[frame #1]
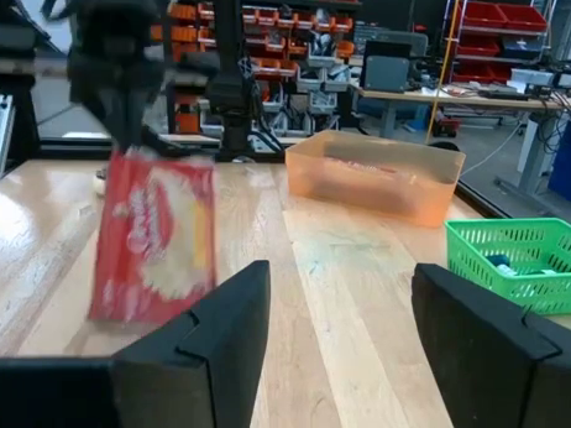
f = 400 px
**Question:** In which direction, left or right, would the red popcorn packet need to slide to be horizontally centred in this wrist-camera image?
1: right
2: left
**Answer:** 1

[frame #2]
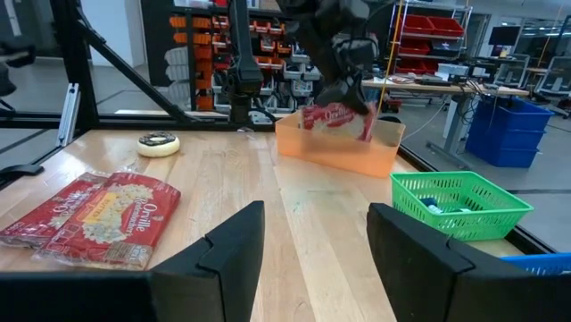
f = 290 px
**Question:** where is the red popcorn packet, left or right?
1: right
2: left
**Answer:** 2

